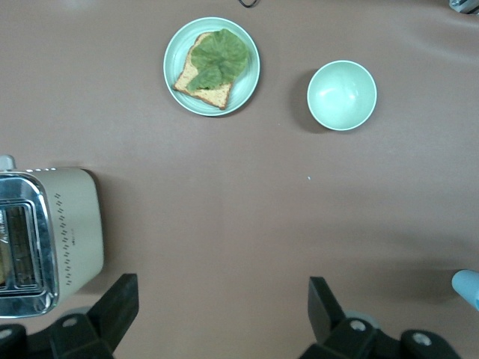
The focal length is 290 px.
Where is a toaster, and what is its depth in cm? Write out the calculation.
Location: (50, 218)
Edge pixels: (51, 167), (51, 309)
Apparent size = 309 − 167 = 142 px
Real size ≈ 25.4 cm
Depth = focal length × real size / apparent size = 290 × 25.4 / 142 = 51.9 cm
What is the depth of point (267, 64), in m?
0.610
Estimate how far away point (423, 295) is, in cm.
64.9
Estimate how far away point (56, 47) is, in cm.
61.8
